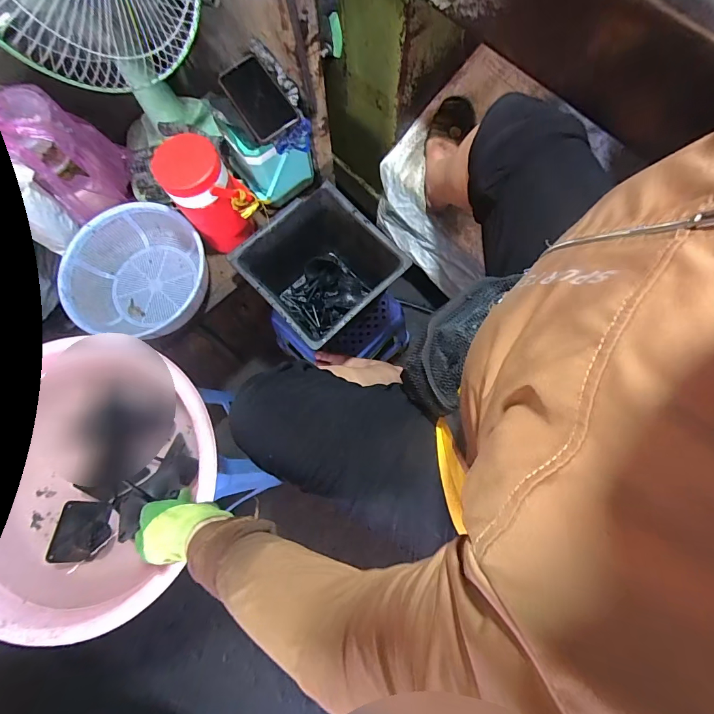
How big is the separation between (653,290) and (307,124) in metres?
0.66

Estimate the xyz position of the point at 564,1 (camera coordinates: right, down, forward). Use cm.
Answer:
(24.9, -42.6, 46.8)

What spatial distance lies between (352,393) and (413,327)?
2.441ft

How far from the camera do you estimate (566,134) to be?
45.0cm

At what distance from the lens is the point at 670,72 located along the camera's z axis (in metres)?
0.44

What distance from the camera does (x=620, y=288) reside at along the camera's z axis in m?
0.17

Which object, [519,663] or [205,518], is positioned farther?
[205,518]

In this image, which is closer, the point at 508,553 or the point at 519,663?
the point at 519,663

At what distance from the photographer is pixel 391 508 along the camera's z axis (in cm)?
43.5

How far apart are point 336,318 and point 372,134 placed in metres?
0.51

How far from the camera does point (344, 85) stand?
3.116ft

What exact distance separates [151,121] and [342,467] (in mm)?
823

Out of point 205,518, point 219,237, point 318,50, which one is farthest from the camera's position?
point 219,237

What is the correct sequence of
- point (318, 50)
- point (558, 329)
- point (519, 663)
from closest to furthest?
1. point (519, 663)
2. point (558, 329)
3. point (318, 50)

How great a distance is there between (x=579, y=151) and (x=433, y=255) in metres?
0.56

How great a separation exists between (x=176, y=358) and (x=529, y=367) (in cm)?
108.1

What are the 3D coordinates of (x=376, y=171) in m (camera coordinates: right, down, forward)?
(0.057, -0.529, 1.112)

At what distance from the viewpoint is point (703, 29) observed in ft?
1.33

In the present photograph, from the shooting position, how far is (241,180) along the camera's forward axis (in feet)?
2.56

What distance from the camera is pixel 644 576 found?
108 millimetres

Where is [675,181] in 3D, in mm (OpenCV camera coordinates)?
(171, -94, 209)

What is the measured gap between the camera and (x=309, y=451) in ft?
1.50

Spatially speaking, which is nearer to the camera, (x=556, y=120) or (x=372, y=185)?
(x=556, y=120)
